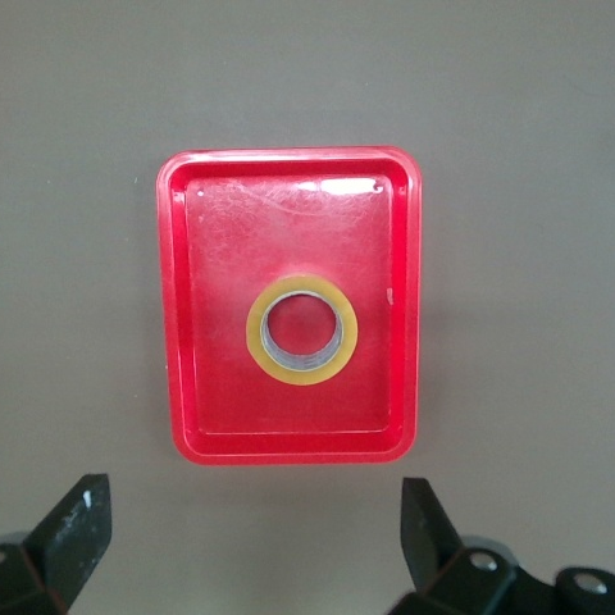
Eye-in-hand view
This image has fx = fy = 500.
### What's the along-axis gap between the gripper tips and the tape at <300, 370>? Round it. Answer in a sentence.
Ignoring sideways offset, the tape at <300, 370> is ahead of the fingertips along the gripper's axis by 34 cm.

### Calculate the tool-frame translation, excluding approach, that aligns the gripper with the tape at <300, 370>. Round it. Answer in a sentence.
To center the tape at <300, 370> on the tool axis, the gripper moves 2 cm to the right and 4 cm down.

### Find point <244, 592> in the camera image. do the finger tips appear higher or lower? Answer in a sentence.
In the camera image, the finger tips appear higher than point <244, 592>.

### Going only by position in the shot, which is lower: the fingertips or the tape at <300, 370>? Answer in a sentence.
In the shot, the fingertips appear lower than the tape at <300, 370>.

